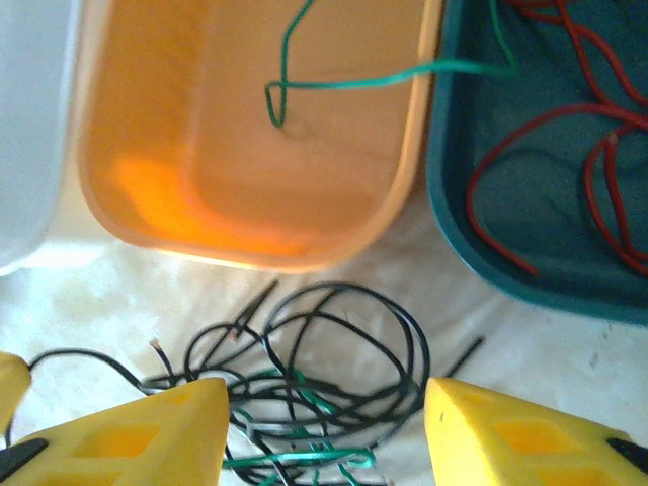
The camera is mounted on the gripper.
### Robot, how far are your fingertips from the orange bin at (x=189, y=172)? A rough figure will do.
20 cm

